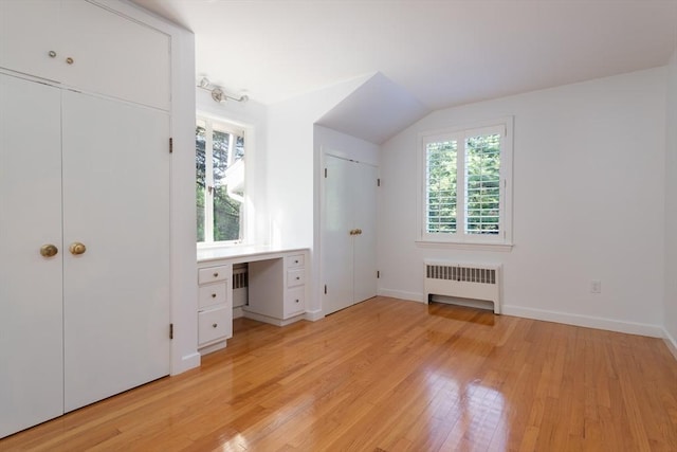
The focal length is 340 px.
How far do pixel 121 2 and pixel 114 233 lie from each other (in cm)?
141

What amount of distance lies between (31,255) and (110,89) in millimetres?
1048

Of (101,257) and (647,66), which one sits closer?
(101,257)

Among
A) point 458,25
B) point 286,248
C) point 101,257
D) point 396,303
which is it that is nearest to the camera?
point 101,257

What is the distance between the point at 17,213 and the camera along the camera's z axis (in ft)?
5.59

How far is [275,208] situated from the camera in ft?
13.0

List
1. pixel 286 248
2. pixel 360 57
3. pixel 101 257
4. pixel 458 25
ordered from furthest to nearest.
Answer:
pixel 286 248 > pixel 360 57 > pixel 458 25 > pixel 101 257

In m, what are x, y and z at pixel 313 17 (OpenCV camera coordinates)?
(-0.17, -1.43, 2.32)

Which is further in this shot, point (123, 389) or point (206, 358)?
point (206, 358)

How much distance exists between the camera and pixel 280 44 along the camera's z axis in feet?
8.79

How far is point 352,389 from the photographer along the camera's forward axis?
7.14 ft

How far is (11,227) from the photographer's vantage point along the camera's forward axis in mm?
1687

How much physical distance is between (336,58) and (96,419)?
3.02m

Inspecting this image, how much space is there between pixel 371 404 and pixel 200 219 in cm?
250

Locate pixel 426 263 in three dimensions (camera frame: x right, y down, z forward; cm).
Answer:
(113, 47, 432)

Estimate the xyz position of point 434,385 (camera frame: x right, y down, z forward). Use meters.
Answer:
(0.63, 1.05, 2.23)

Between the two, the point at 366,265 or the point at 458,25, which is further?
the point at 366,265

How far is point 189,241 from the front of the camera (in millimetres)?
2471

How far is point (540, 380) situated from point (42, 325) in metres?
3.02

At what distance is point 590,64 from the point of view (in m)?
3.03

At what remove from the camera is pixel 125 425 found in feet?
5.86

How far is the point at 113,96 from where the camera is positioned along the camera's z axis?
207cm

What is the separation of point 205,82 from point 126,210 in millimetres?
1642
